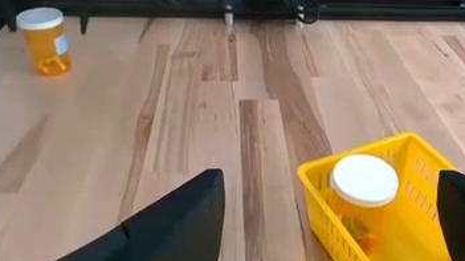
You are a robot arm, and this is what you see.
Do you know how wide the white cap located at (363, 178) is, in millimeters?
45 millimeters

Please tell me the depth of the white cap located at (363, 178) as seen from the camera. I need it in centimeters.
29.2 centimeters

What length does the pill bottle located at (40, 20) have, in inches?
3.0 inches

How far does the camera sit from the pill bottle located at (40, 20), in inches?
18.4 inches

